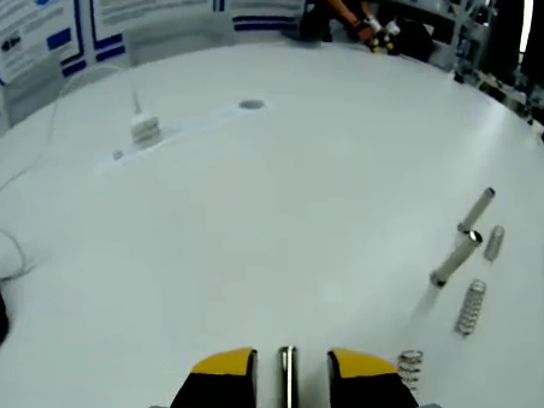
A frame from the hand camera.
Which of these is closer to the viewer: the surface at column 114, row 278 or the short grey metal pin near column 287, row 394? The short grey metal pin near column 287, row 394.
